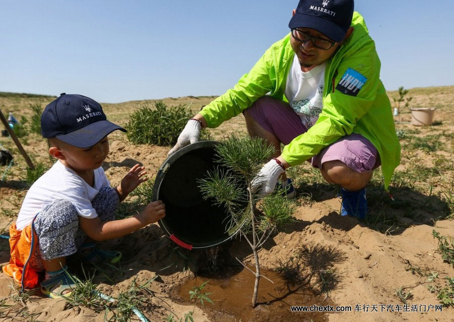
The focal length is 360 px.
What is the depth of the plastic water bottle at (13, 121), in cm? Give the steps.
Endpoints: (9, 112), (17, 124)
True size ≈ 23.0 cm
Size in the image = √((17 - 9)² + (124 - 112)²) = 14 px
Depth = focal length × true size / size in the image = 360 × 23.0 / 14 = 591.4 cm
